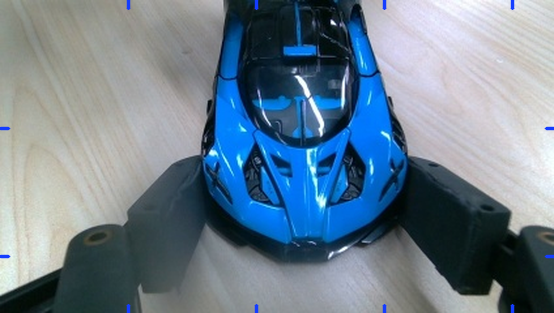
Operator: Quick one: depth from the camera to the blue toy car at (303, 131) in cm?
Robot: 9.7cm or so.
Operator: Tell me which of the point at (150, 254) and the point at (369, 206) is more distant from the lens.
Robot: The farther one is the point at (369, 206).
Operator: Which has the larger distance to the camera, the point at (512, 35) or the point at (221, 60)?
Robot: The point at (512, 35), by depth.
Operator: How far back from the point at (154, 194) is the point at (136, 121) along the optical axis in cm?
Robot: It's 6.0cm farther away.
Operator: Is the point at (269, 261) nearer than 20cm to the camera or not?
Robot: Yes
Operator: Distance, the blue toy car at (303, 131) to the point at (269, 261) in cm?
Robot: It's about 4.6cm.
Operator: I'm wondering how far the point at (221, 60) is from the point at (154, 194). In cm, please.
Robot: roughly 6.7cm
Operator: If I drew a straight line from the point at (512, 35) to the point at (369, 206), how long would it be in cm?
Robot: It's about 14.6cm.
